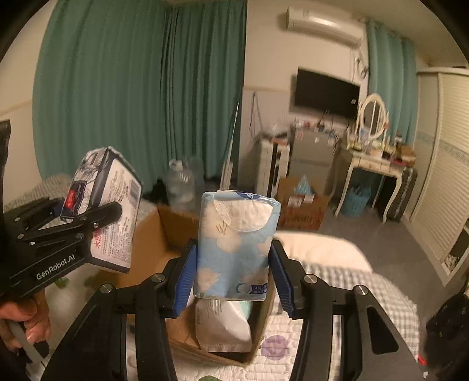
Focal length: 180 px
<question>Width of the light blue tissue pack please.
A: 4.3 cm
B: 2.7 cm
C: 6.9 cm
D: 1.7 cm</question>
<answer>A</answer>
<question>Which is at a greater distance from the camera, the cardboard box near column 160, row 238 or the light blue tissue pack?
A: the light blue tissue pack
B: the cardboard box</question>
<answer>B</answer>
